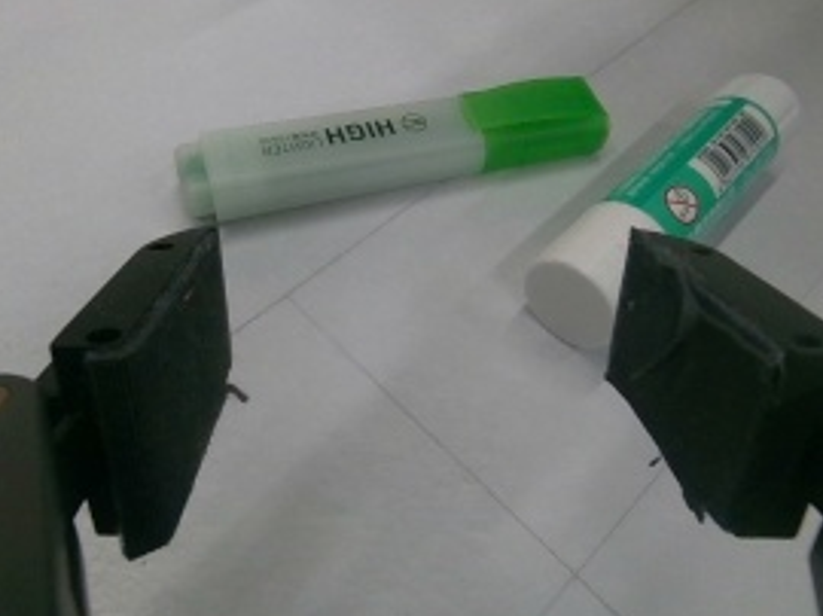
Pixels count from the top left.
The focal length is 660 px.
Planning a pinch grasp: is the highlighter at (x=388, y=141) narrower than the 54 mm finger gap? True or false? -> true
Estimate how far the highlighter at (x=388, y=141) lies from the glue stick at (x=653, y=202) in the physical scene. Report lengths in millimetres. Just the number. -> 69
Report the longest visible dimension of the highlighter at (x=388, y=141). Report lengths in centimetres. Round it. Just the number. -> 12
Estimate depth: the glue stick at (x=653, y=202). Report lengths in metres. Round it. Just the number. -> 0.16
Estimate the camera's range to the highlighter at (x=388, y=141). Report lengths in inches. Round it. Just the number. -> 7
